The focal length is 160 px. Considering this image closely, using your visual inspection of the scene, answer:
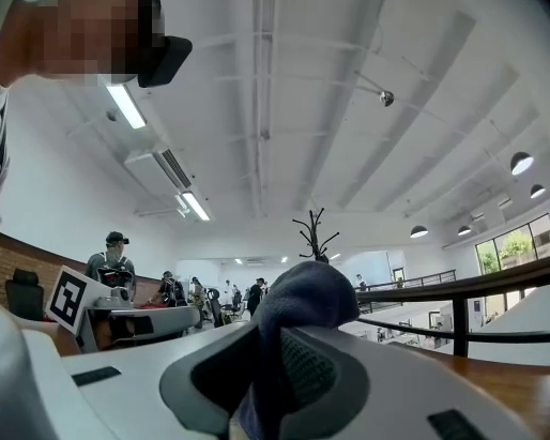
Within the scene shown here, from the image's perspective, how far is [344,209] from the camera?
19.188ft

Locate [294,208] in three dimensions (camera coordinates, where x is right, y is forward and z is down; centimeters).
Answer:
(73.2, 599.0, -43.9)

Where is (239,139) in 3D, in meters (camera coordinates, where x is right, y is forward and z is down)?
(-0.738, 3.279, -1.724)

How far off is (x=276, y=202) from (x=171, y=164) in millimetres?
3459

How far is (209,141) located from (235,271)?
14.046ft

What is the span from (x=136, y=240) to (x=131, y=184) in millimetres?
1554

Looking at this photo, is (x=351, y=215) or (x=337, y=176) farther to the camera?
(x=351, y=215)

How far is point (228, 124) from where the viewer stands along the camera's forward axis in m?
2.952

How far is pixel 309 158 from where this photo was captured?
13.224ft

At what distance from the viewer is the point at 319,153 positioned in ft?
12.793

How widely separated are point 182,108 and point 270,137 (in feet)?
5.798

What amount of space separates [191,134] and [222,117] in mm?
758

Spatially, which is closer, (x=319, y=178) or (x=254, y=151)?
(x=254, y=151)

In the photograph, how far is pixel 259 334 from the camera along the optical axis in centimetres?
8.7

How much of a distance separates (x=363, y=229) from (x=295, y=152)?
4000mm

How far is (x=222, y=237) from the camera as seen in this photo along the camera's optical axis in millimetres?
5618

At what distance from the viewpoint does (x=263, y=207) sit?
5.296 metres

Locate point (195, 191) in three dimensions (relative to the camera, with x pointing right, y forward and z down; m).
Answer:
(-2.044, 3.920, -0.790)

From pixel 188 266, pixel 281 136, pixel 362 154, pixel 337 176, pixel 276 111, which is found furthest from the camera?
pixel 188 266

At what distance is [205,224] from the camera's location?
5.715 metres

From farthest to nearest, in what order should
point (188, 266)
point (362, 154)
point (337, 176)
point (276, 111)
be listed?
point (188, 266)
point (337, 176)
point (362, 154)
point (276, 111)

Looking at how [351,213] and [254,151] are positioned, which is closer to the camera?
[254,151]

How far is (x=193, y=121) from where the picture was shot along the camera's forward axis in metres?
2.742
